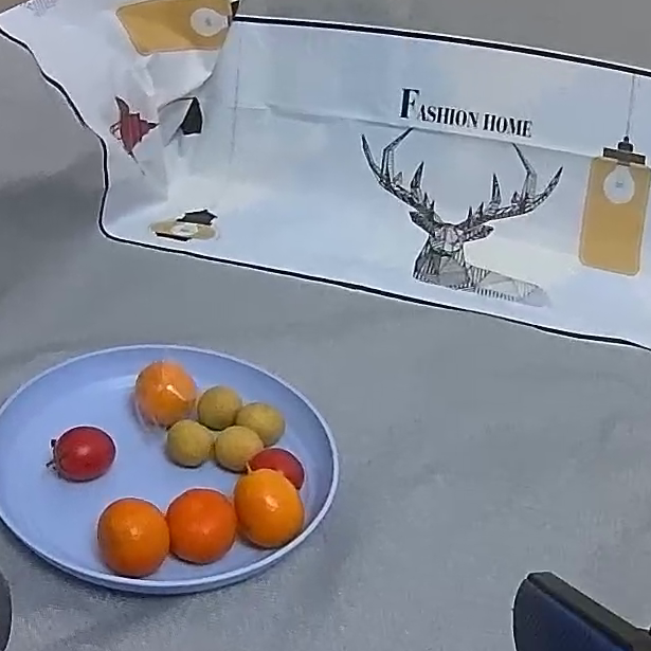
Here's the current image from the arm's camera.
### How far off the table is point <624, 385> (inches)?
about 0.0in

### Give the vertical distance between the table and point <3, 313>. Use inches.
about 0.7in

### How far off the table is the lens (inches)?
about 12.2in

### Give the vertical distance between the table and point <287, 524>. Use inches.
about 1.0in

